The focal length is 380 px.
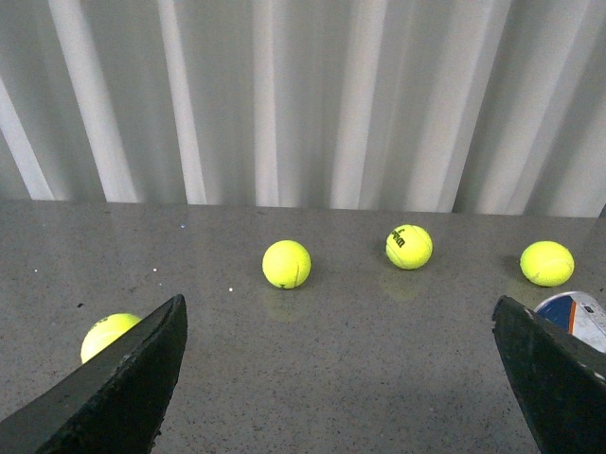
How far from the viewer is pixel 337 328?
46.9cm

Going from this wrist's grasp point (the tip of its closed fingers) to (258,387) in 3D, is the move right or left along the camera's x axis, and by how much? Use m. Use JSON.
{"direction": "left", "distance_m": 0.054}

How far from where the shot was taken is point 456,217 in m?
0.752

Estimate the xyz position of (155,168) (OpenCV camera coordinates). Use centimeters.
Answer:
(-28.5, -12.4, 73.3)

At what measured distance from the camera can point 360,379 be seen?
1.331 ft

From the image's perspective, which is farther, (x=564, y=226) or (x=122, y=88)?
(x=564, y=226)

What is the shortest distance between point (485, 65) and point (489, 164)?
0.621 feet

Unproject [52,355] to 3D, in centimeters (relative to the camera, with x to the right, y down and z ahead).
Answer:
(-27.8, 13.7, 41.6)

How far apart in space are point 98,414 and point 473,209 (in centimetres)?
80.8

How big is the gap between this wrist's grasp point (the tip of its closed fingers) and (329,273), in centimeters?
46.9

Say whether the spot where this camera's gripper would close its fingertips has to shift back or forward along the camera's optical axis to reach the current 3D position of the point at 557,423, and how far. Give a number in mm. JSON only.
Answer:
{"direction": "back", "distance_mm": 23}

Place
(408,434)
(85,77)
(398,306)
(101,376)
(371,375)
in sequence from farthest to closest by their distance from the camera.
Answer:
(85,77) > (398,306) > (371,375) > (408,434) > (101,376)

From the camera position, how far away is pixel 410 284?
556 millimetres

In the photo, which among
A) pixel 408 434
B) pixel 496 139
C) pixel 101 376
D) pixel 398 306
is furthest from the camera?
pixel 496 139

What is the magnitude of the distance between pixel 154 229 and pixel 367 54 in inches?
17.99

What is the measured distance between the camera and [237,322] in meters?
0.471

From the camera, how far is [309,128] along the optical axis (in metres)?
0.674

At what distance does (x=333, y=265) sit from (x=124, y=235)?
1.163 ft

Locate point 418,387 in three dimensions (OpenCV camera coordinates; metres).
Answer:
(0.124, 0.165, 0.401)

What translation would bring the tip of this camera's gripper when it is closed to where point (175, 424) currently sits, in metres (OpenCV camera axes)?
(-0.128, 0.159, 0.252)

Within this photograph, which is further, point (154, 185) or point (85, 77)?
point (154, 185)

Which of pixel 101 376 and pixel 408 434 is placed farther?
pixel 408 434

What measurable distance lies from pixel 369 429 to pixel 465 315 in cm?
22.5

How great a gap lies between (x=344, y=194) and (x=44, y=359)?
532 mm

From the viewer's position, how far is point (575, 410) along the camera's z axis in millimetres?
74

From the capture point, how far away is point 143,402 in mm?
79

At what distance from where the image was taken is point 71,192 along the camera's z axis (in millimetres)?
759
